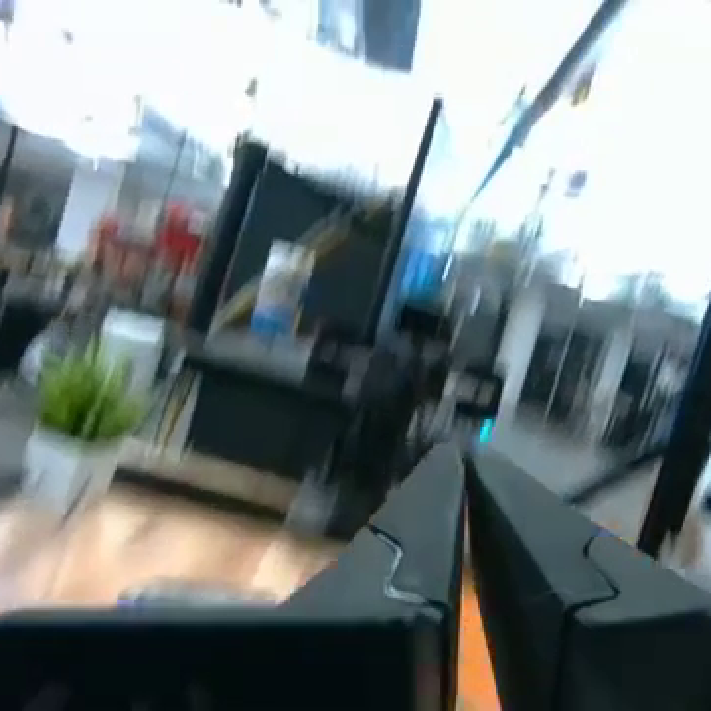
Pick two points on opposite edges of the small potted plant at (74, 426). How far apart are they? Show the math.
Actual size ≈ 9.5 cm
Opposite edges: (38, 408), (121, 449)
Apparent size = √((121 − 38)² + (449 − 408)²) = 93 px
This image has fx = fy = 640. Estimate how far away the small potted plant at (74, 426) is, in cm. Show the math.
Depth = focal length × actual size / apparent size = 640 × 9.5 / 93 = 65.4 cm
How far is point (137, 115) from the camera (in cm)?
329.9
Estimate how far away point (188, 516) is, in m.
0.601
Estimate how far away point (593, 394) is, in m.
3.664
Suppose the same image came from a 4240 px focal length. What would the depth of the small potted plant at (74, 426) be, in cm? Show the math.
Depth = focal length × actual size / apparent size = 4240 × 9.5 / 93 = 433.1 cm
